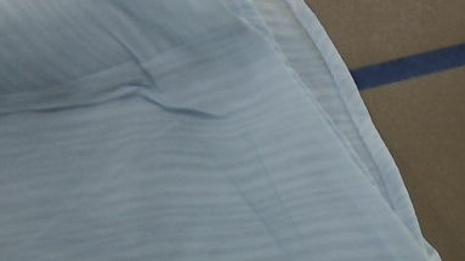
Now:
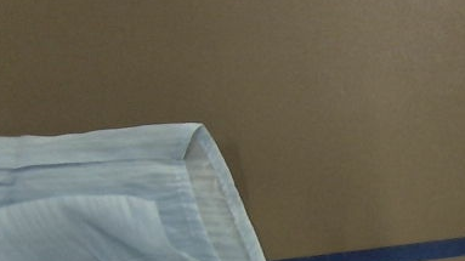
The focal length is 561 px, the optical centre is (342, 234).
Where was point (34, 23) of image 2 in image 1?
out of view
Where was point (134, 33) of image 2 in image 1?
out of view
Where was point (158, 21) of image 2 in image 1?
out of view
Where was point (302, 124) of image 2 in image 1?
out of view
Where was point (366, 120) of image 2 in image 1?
out of view
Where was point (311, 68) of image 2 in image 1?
out of view
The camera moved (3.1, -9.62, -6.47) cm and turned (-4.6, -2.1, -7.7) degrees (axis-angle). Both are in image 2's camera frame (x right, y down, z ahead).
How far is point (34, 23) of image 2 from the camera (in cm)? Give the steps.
In image 1: out of view, so can't triangulate
Depth by eye ~ 29.9 cm
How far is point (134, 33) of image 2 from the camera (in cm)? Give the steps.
In image 1: out of view, so can't triangulate
Depth by eye ~ 30.0 cm
